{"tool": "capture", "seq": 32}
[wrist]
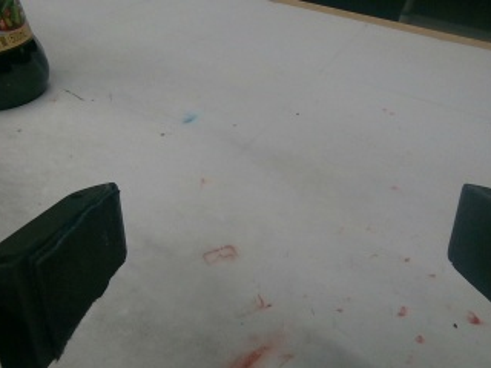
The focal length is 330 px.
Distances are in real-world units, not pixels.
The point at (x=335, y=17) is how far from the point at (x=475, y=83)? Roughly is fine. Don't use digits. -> eighteen centimetres
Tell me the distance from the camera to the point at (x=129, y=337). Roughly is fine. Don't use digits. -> twelve centimetres
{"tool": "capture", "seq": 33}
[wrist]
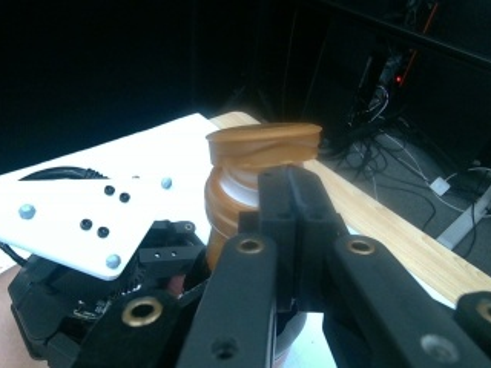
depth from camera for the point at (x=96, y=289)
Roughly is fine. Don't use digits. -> sixteen centimetres
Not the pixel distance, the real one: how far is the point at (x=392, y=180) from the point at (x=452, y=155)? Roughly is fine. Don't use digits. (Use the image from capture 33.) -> thirty-one centimetres
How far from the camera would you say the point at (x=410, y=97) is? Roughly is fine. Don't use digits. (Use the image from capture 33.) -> one hundred seventy-nine centimetres
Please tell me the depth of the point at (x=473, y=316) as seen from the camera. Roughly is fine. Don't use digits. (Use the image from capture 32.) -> thirteen centimetres
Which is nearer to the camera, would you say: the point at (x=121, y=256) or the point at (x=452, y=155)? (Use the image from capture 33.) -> the point at (x=121, y=256)
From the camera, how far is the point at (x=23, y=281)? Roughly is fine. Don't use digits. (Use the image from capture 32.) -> five centimetres
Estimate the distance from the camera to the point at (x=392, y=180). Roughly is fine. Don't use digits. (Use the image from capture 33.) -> one hundred fifty-nine centimetres
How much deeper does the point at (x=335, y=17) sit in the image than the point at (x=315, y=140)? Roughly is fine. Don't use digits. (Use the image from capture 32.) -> eighteen centimetres
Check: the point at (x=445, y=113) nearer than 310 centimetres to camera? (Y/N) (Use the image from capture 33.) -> Y
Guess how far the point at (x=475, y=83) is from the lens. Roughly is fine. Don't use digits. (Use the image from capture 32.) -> twenty-eight centimetres
